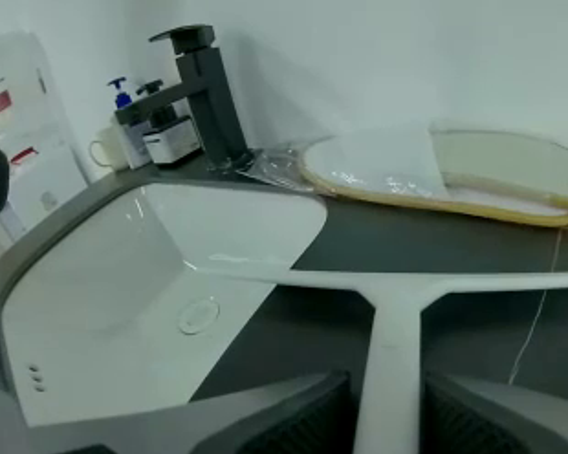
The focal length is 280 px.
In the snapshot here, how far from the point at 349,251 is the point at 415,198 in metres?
0.066

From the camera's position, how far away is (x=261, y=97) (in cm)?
37.0

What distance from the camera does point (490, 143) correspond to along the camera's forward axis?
0.614 ft

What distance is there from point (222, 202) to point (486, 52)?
338mm

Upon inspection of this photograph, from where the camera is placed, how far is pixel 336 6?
24.1cm

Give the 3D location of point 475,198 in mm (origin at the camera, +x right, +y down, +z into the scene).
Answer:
(129, -21, 157)

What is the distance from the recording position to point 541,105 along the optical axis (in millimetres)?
166

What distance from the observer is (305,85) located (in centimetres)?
31.9

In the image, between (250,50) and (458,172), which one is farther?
(250,50)

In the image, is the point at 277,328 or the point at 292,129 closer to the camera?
the point at 277,328

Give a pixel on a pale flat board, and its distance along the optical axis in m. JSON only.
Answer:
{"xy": [491, 172], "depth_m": 0.158}

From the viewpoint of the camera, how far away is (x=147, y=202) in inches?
19.18

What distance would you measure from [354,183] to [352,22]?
17.4 cm

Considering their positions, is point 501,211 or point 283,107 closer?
point 501,211

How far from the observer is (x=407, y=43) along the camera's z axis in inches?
8.64

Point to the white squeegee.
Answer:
(387, 350)

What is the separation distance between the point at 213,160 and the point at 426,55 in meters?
0.287

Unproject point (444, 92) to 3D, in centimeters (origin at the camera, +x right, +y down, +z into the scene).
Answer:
(14.8, -13.7, 22.3)

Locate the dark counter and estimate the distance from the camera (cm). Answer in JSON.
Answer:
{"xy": [471, 246], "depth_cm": 13.9}

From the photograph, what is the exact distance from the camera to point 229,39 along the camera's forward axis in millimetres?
344
